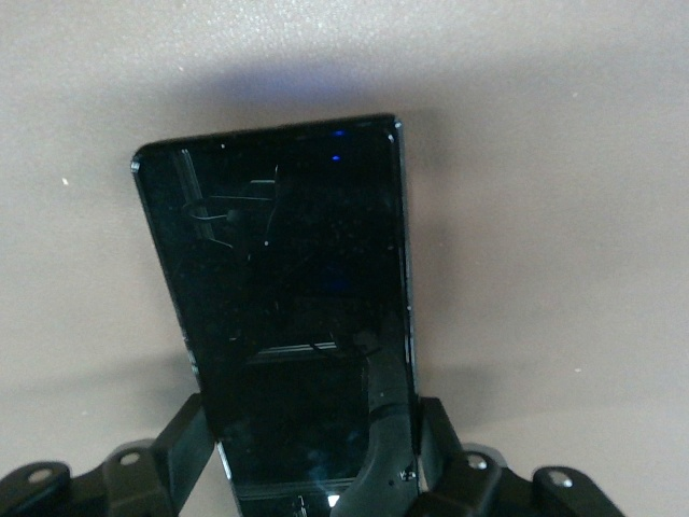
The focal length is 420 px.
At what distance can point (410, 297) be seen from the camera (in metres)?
0.116

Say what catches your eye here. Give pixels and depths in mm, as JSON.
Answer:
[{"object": "phone", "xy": [286, 280], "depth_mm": 113}]

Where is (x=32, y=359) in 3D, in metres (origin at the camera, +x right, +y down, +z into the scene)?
(-0.112, 0.035, 0.147)

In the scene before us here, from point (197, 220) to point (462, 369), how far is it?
0.103m

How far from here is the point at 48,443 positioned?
0.535ft

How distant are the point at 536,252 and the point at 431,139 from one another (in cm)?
5.0

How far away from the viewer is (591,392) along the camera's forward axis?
15.4cm

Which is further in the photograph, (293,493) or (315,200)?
(293,493)

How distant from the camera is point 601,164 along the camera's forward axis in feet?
0.392

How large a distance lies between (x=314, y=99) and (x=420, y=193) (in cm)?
4.0

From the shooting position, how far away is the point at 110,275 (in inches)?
5.25

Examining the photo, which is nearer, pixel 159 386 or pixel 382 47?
pixel 382 47

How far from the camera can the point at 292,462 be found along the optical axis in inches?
5.39

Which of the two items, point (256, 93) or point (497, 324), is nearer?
point (256, 93)

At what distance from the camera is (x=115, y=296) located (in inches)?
5.38

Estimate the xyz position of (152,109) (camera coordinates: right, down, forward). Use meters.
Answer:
(-0.053, -0.041, 0.113)

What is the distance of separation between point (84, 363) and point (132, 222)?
0.060m

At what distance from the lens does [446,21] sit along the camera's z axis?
105 millimetres
